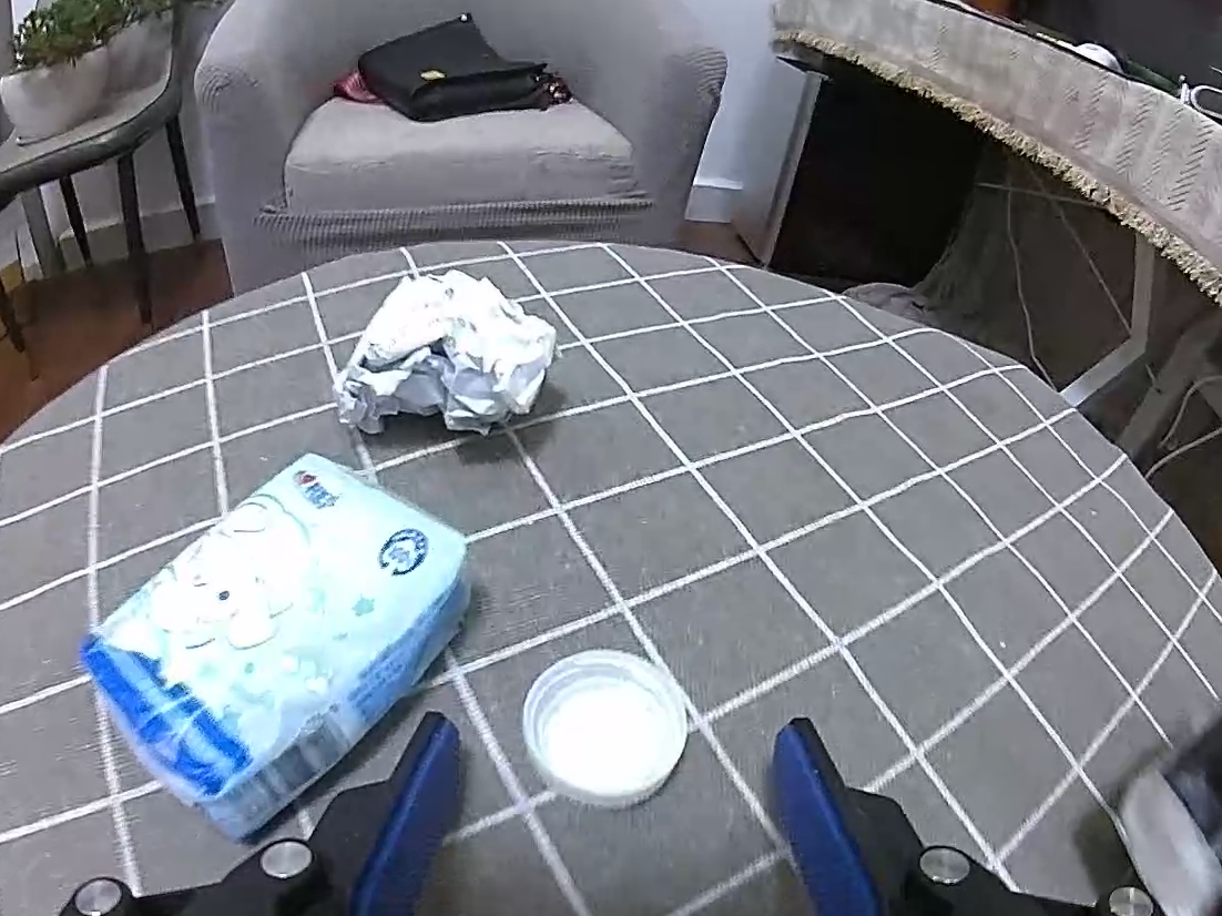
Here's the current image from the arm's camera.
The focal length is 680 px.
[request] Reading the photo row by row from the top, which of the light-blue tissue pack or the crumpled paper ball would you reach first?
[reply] the crumpled paper ball
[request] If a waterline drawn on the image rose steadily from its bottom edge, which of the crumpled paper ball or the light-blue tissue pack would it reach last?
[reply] the crumpled paper ball
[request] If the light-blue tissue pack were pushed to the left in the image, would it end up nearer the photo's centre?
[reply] no
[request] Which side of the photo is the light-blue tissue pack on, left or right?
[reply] left
